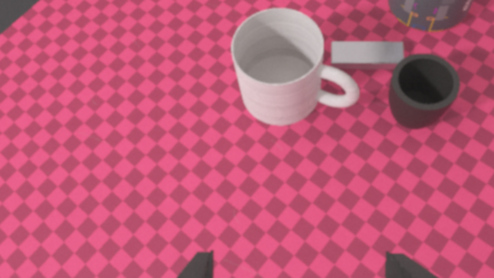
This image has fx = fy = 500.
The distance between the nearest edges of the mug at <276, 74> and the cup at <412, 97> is 2.5 cm.
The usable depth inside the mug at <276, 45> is 6.7 cm.
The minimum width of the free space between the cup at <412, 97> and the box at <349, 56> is 1.8 cm.
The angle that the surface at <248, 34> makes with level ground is 90 degrees.
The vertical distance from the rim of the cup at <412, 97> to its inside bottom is 4.4 cm.
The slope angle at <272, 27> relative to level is 90 degrees.
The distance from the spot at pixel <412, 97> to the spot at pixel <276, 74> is 11.8 cm.
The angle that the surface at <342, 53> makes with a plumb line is 90 degrees.
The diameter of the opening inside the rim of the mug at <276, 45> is 6.9 cm.
